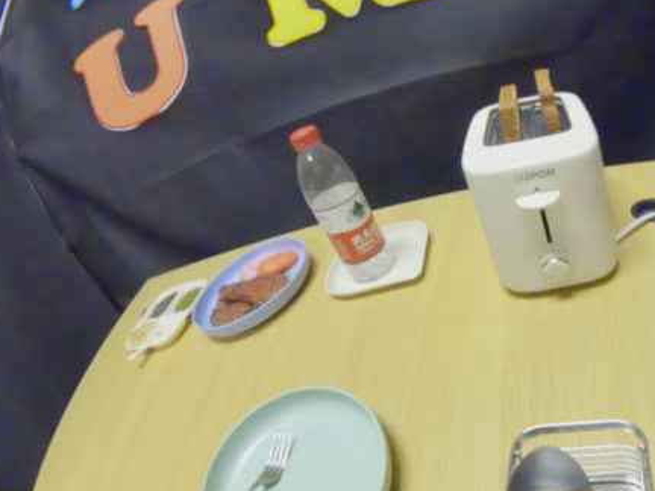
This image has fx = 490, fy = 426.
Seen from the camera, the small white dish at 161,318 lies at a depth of 82.6 centimetres.
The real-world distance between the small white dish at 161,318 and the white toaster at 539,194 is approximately 67.6 centimetres.
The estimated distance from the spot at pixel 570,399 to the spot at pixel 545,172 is 21.6 centimetres.
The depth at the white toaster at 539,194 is 37.9 centimetres.
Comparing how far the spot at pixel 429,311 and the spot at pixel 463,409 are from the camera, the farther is the spot at pixel 429,311.
